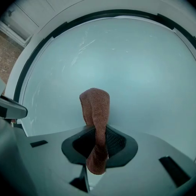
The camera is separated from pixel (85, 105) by 120 mm.
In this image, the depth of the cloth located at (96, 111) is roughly 100 mm.
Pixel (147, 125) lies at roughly 101 mm from the camera.
